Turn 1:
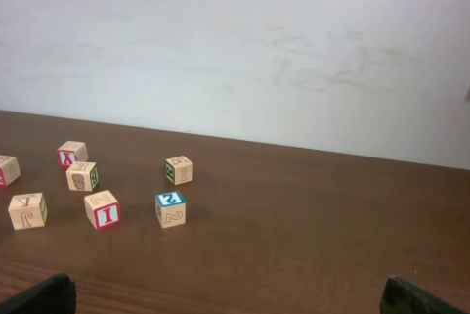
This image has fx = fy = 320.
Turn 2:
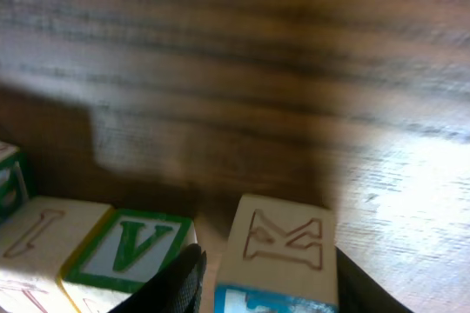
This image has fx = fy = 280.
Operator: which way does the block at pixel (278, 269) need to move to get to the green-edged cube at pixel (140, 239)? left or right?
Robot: left
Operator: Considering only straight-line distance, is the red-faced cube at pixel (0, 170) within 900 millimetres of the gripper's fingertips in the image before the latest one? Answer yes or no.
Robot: yes
